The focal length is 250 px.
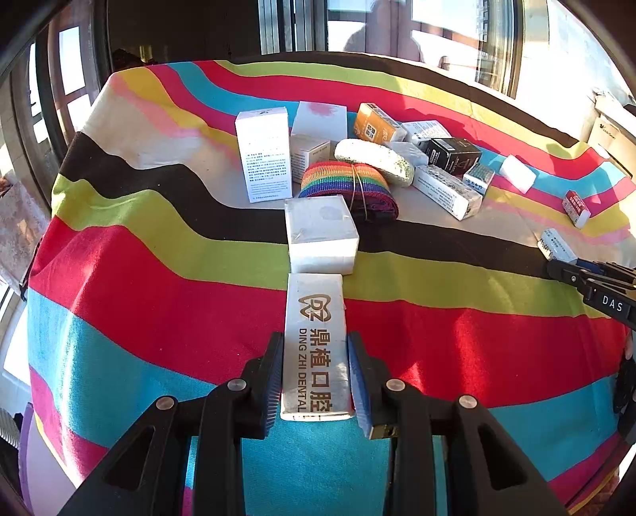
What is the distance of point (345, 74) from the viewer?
0.31 m

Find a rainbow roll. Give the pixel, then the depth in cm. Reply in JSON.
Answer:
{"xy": [346, 184], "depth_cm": 17.2}

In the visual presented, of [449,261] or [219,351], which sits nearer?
[219,351]

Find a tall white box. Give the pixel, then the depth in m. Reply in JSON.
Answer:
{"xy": [264, 154], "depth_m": 0.182}

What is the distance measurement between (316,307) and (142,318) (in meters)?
0.11

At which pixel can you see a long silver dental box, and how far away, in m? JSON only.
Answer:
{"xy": [316, 345], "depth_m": 0.110}

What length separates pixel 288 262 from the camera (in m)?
0.17

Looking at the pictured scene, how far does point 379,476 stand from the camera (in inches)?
3.17

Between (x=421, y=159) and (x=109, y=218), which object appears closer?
(x=109, y=218)

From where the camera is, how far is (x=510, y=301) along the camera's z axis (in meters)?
0.14

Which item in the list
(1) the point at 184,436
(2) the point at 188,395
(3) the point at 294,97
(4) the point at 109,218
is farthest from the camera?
(3) the point at 294,97

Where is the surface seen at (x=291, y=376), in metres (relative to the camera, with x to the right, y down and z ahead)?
(-0.010, 0.045, 0.101)

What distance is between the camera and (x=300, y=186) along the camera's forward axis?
23.3 cm

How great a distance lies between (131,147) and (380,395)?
286 mm

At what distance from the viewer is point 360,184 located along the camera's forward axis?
17.3cm

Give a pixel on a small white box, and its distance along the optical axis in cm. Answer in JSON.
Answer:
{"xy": [321, 234], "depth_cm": 13.6}

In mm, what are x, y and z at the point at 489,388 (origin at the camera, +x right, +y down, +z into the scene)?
(99, 65, 102)

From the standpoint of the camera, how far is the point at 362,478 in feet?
0.26

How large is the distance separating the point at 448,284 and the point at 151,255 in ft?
0.66

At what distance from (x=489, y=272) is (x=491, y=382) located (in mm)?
91

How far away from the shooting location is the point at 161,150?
0.635ft
